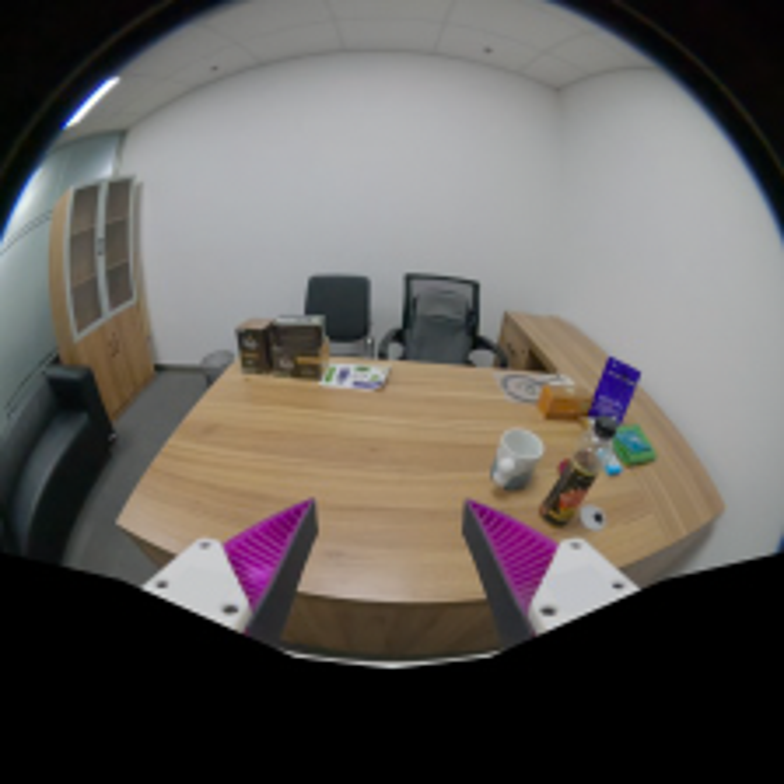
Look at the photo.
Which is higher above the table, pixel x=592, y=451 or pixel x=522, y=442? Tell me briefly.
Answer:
Pixel x=592, y=451 is higher.
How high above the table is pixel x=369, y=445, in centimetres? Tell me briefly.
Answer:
It's 0.0 cm up.
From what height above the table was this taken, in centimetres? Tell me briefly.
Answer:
The camera is at 44.8 cm.
